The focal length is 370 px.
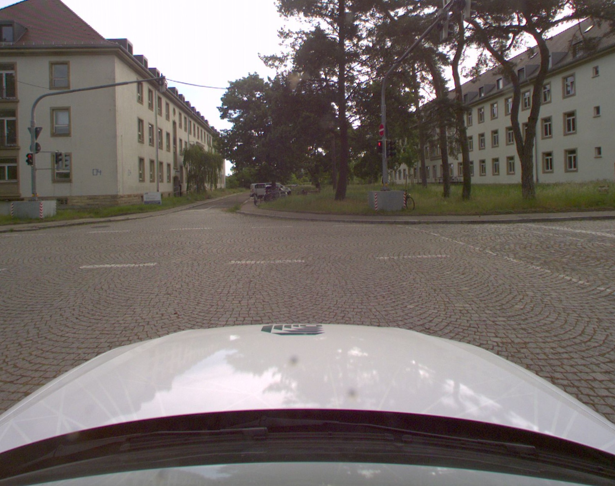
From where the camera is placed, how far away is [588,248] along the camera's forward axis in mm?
8499

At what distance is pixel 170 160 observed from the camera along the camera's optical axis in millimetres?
41069

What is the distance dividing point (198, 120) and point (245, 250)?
52356mm

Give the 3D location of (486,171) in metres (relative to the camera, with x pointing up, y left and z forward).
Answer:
(9.52, -23.65, 50.27)

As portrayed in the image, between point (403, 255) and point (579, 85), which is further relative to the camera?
point (579, 85)

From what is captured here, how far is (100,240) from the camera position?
10.9 m

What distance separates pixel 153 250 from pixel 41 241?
15.9 feet

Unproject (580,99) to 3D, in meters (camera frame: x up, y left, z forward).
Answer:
(12.97, -24.84, 33.92)

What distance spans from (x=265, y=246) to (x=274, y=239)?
0.97 meters

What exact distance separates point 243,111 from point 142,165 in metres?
11.4

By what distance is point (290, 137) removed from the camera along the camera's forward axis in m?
19.9

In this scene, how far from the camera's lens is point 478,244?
921 cm

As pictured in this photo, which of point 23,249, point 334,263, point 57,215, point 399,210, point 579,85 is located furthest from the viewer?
point 579,85

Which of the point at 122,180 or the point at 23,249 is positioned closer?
the point at 23,249

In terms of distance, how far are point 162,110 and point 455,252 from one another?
37.8 m

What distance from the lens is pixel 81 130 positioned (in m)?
26.1

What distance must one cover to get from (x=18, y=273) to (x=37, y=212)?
13714mm

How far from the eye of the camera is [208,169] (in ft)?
151

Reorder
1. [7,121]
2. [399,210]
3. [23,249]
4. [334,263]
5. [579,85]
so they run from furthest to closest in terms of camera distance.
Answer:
[579,85]
[7,121]
[399,210]
[23,249]
[334,263]

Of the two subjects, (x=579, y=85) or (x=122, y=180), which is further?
(x=579, y=85)

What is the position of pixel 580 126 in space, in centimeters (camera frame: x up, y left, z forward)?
(1064, -2491, 3438)

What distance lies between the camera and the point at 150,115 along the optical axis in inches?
1341

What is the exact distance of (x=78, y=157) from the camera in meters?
26.4
